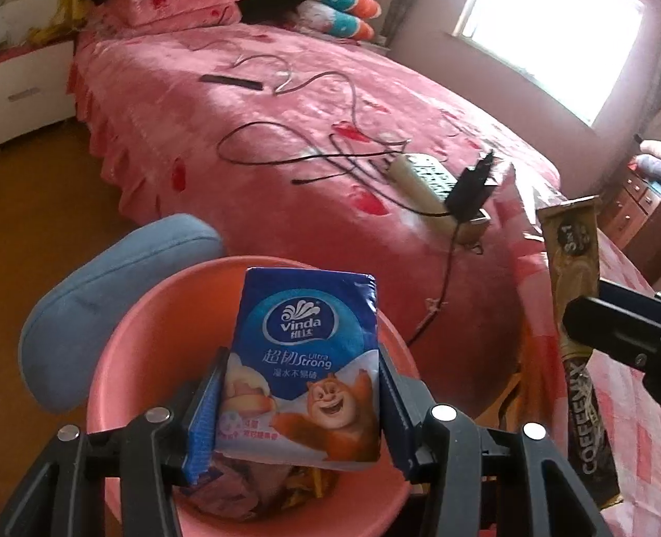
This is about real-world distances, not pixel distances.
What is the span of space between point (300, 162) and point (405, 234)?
16.3cm

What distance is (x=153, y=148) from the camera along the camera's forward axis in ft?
1.589

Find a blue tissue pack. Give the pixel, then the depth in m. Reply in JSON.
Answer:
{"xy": [305, 353], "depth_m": 0.102}

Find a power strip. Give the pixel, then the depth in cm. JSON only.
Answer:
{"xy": [425, 179], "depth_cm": 44.5}

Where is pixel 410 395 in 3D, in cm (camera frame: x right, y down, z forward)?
(2.5, 3.8, 8.8)

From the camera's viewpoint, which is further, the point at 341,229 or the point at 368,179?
the point at 368,179

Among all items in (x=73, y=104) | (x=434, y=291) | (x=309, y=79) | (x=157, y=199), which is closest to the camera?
(x=434, y=291)

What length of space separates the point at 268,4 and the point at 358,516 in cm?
217.0

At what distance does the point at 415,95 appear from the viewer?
38.20 inches

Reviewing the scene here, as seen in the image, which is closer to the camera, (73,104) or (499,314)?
(499,314)

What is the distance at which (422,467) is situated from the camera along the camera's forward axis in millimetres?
65

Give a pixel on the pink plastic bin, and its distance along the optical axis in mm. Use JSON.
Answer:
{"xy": [140, 343], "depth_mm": 170}

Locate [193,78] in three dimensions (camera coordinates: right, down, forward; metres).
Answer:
(-0.282, -0.408, 0.545)

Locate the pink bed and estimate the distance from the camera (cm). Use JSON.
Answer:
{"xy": [305, 104], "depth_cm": 60.1}

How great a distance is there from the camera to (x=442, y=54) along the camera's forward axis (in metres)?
2.255

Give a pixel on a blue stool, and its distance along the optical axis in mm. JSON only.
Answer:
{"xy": [114, 275], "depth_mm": 217}

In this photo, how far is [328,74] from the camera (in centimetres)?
84.7

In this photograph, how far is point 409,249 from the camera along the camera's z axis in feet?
1.110

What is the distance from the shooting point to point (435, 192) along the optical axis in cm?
42.6

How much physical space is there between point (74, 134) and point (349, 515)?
5.335 feet

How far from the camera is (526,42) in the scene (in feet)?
5.930

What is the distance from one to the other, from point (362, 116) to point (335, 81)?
0.266 m
